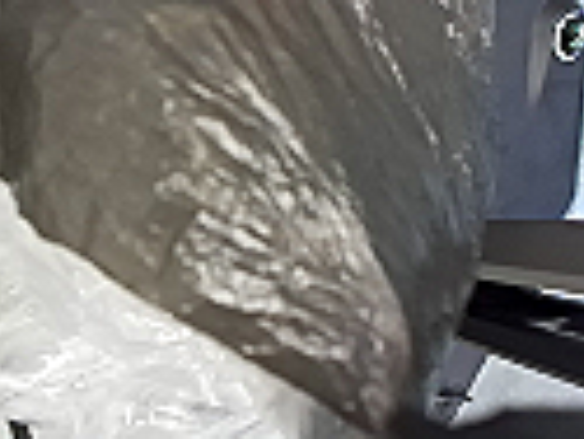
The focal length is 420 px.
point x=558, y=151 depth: 55.8 centimeters
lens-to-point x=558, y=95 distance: 54.4 centimeters
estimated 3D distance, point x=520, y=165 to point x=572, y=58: 14.2 centimeters
